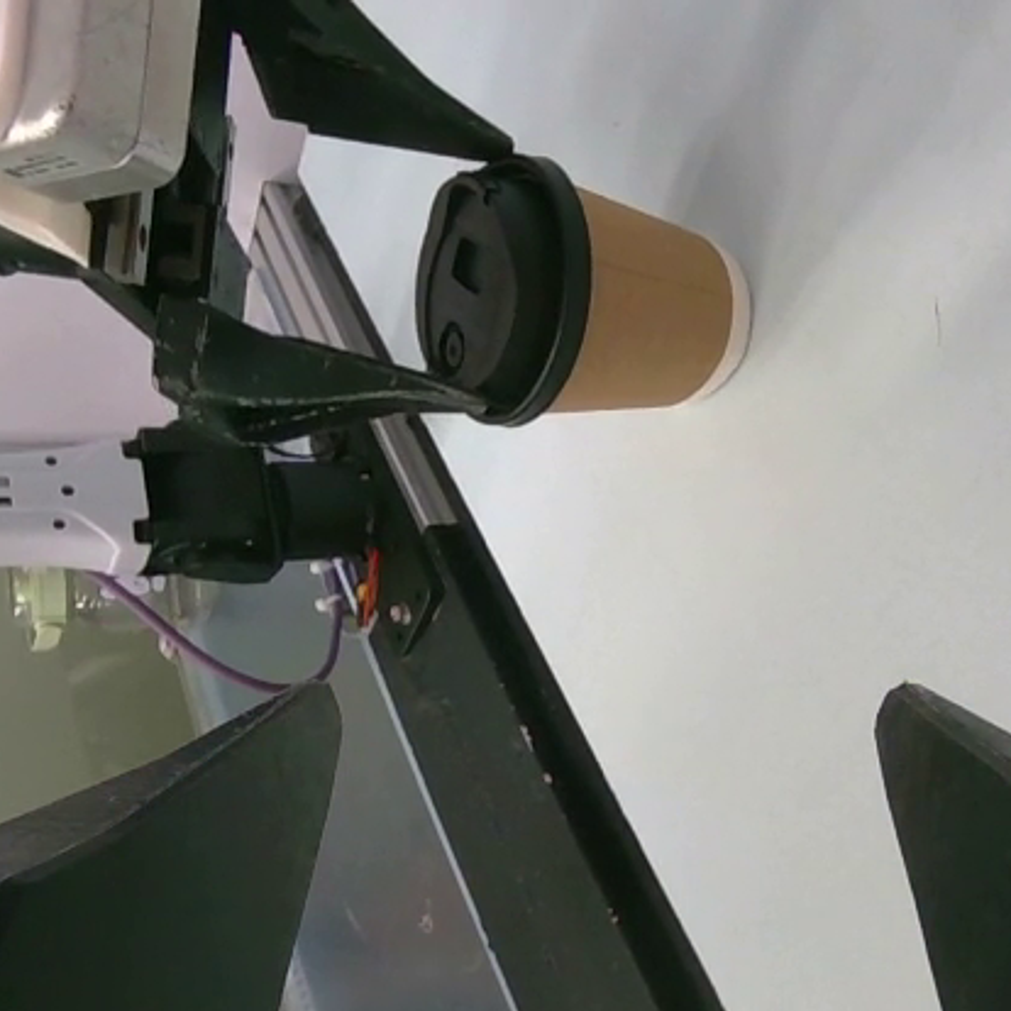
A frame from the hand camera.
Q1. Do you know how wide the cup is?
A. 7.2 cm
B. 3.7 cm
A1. A

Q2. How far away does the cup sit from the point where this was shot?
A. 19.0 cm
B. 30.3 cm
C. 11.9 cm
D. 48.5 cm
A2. B

